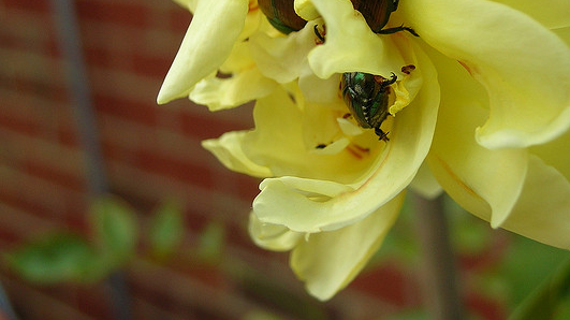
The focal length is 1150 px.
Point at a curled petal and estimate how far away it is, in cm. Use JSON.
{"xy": [376, 179], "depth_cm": 15.5}
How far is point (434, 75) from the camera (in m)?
0.157
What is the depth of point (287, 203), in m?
0.150
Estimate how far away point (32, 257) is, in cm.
36.3
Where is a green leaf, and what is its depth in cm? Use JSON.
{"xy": [114, 229], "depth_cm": 37.5}
